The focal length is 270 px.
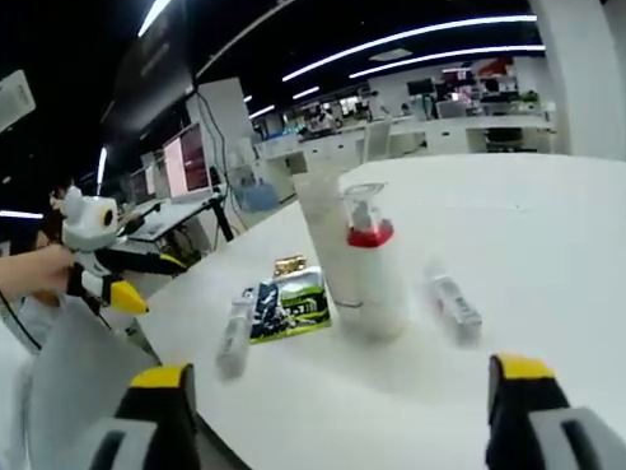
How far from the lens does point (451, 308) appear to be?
24.4 cm

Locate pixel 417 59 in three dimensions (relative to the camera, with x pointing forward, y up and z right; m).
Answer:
(4.421, 3.756, 2.091)

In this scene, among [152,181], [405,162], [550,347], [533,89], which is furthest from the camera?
[533,89]

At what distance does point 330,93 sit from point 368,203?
5.809 m

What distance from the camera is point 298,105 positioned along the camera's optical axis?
5271 mm

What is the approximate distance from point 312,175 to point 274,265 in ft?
1.012

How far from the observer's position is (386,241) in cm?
23.0

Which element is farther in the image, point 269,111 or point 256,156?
point 269,111

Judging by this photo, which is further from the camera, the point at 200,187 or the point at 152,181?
the point at 152,181

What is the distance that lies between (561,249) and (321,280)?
15.56 inches

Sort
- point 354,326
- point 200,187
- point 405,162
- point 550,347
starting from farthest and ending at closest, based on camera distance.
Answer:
point 405,162, point 200,187, point 354,326, point 550,347

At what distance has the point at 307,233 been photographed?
63.5cm

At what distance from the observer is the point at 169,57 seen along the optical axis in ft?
1.753

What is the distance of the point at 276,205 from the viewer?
383.6 cm

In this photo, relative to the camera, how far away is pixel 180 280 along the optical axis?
2.014 feet

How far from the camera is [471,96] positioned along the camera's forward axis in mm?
3513

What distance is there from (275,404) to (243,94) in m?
5.401

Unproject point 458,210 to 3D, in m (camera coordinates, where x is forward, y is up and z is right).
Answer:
(0.499, 0.053, 0.303)

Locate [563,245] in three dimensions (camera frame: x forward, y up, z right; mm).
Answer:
(278, -12, 385)

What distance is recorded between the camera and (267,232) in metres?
0.729

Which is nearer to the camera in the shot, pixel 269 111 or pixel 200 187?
pixel 200 187

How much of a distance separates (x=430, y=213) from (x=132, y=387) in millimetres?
568

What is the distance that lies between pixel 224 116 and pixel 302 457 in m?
5.037
